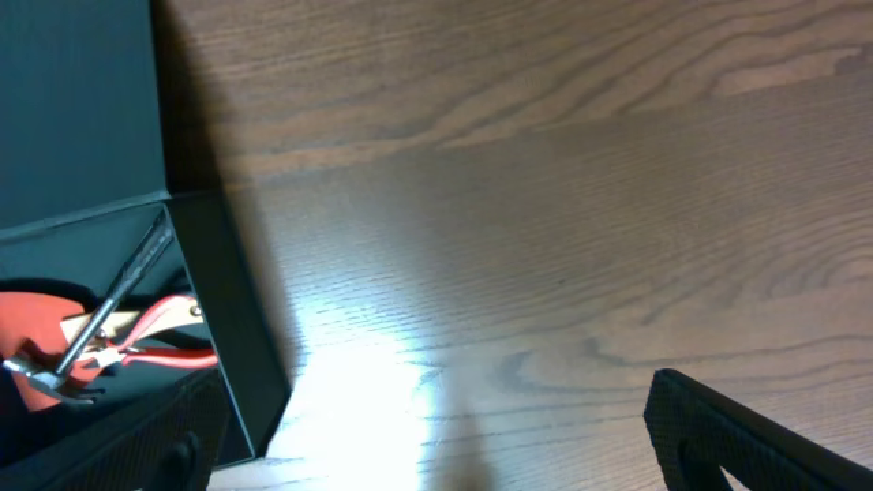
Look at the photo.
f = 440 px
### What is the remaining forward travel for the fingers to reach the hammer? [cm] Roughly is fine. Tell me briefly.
Something like 18 centimetres.

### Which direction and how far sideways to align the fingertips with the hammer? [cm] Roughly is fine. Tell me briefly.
About 29 centimetres left.

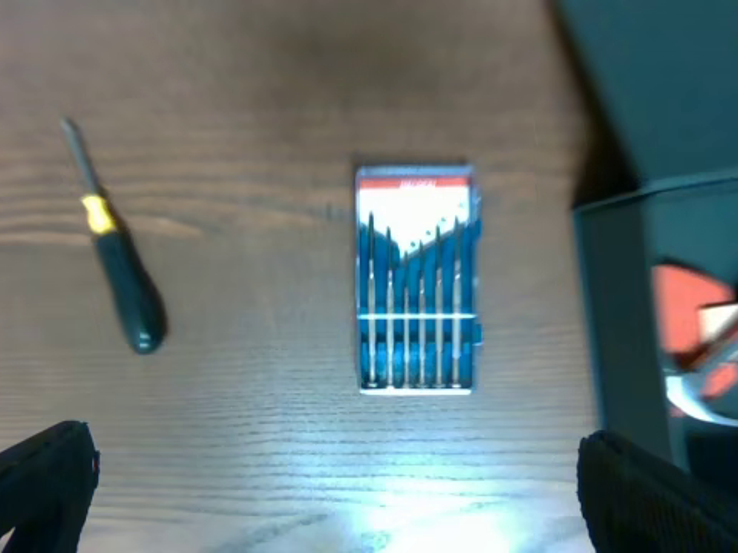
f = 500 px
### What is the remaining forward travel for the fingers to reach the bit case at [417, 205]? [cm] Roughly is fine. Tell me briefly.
Something like 22 centimetres.

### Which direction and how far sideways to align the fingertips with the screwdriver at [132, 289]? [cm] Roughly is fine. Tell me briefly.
About 12 centimetres left.

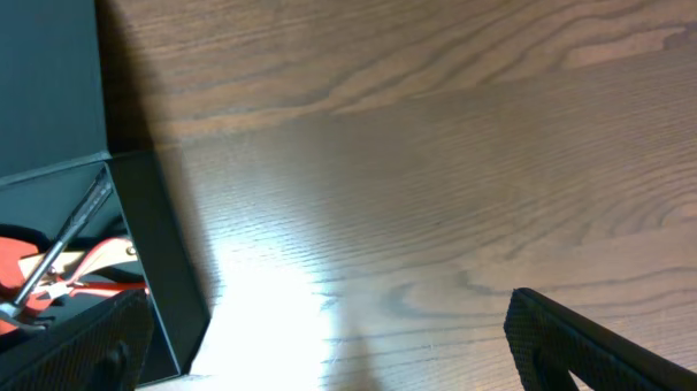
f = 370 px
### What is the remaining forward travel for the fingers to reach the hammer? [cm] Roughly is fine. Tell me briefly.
Something like 18 centimetres.

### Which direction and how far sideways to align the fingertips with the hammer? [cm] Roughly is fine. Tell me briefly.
About 29 centimetres left.

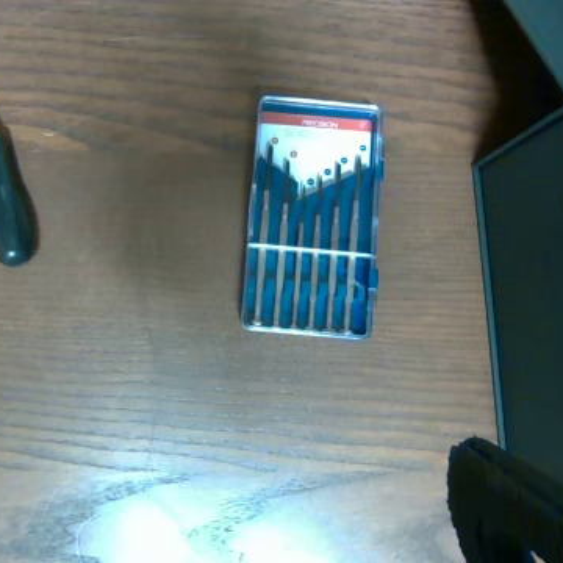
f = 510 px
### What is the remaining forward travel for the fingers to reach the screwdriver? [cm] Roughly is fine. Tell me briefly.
Something like 19 centimetres.

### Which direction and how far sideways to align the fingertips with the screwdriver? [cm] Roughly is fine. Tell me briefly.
About 11 centimetres left.

